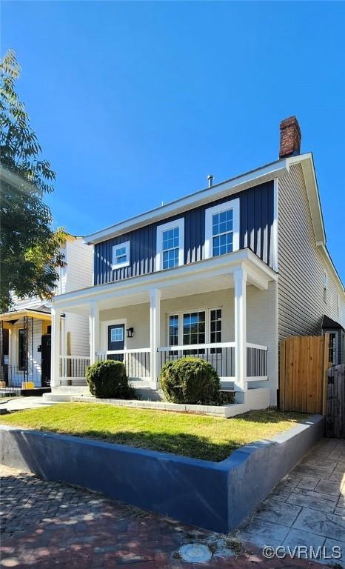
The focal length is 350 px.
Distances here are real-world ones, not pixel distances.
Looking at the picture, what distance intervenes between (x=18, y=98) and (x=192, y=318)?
25.2 feet

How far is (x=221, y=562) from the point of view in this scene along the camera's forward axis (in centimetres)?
302

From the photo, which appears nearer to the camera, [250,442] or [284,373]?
[250,442]

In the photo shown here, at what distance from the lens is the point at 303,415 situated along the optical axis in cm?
817

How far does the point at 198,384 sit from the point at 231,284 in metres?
3.41

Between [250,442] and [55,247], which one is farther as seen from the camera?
[55,247]

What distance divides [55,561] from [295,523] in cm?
240

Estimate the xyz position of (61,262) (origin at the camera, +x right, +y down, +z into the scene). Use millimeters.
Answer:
(-4495, -887, 14375)

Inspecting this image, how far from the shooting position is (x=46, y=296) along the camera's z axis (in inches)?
315

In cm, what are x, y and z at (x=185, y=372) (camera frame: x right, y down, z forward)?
(28, 192, 773)

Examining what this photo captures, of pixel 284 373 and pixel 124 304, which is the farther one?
pixel 124 304

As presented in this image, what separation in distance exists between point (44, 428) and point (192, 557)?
4.20 m

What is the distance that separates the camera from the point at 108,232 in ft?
45.7

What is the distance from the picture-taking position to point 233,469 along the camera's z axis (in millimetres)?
3707

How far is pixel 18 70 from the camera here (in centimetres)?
598

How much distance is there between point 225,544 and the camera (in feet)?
10.9

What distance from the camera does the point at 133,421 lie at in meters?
6.72

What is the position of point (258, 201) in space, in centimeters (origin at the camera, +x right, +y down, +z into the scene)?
(251, -240, 1030)

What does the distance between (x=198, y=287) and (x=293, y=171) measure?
17.1 feet

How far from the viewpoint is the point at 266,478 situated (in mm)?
4531

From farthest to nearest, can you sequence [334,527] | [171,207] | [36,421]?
[171,207]
[36,421]
[334,527]

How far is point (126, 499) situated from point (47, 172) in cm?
528

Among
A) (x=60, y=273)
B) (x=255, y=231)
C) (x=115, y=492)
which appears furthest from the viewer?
(x=60, y=273)
